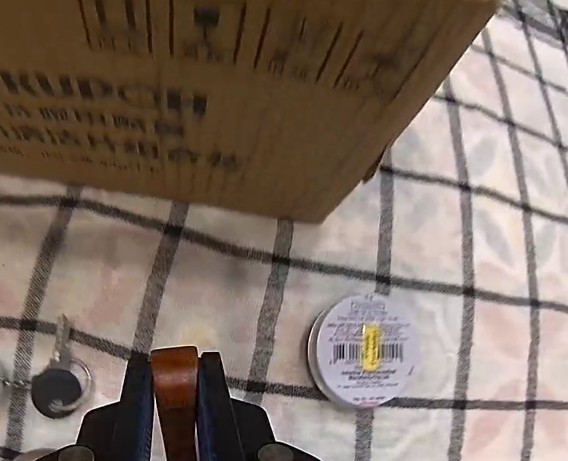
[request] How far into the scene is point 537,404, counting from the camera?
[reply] 22.3 cm.
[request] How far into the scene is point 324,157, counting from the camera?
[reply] 15.3 cm.
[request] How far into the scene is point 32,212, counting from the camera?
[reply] 19.3 cm.
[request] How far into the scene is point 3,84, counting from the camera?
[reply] 11.8 cm.
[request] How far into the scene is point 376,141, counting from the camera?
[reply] 14.0 cm.
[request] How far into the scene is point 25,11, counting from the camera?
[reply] 8.9 cm.
